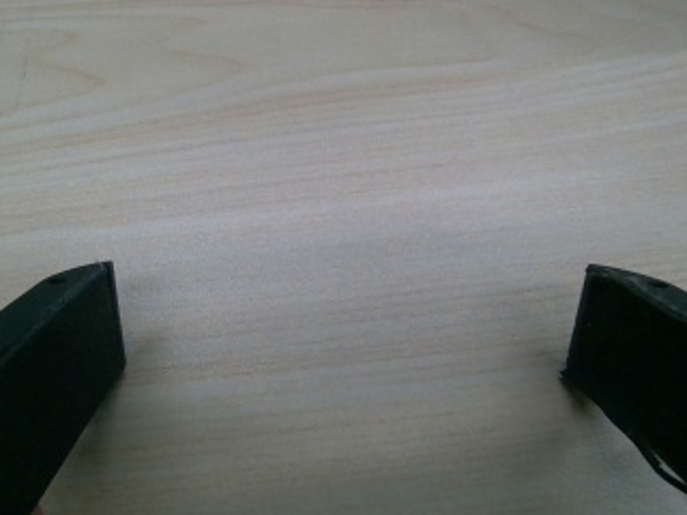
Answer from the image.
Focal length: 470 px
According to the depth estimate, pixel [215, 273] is 11 centimetres from the camera.
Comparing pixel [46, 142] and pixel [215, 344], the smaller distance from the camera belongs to pixel [215, 344].
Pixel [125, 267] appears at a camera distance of 11 centimetres.
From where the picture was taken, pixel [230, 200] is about 12 centimetres away.
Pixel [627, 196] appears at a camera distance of 13 centimetres.
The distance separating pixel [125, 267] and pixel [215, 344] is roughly 3 centimetres.
